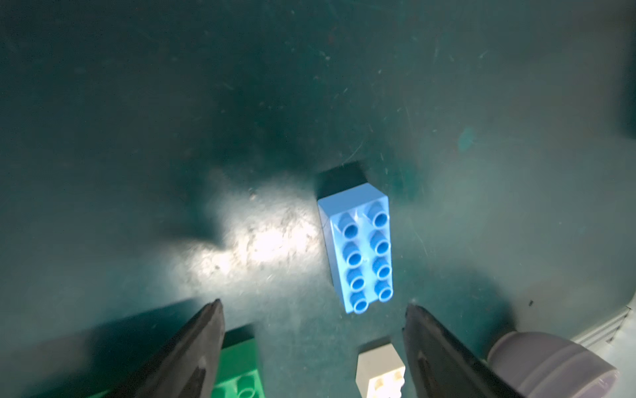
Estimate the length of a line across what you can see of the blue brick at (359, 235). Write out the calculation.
Actual size ≈ 6.3 cm
Endpoints: (350, 188), (372, 302)
Size in the image = √((372 - 350)² + (302 - 188)²) = 116 px
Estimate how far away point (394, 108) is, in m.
0.117
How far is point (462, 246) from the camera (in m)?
0.175
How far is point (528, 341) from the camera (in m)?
0.227
